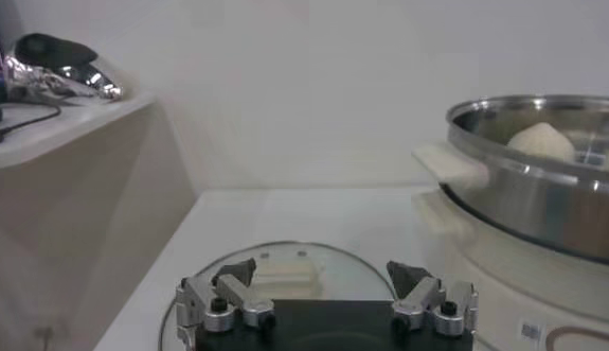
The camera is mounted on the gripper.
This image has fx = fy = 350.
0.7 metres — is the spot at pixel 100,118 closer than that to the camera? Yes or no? Yes
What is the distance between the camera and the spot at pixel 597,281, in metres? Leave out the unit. 0.261
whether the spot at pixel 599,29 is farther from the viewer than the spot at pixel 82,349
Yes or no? No
